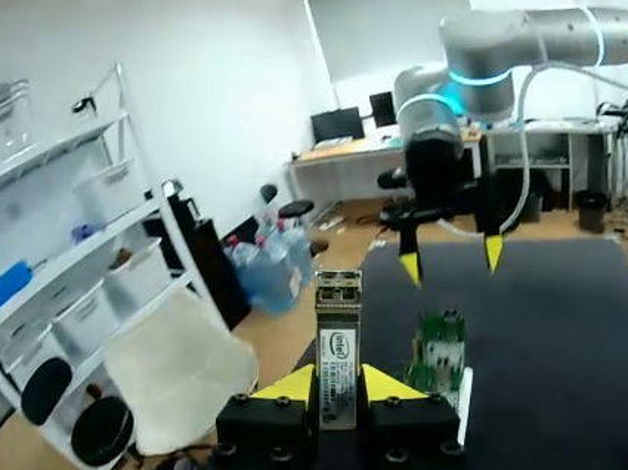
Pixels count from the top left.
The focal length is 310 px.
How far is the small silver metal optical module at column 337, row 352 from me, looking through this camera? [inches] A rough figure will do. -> 4
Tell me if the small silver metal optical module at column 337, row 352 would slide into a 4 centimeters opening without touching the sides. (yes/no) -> yes
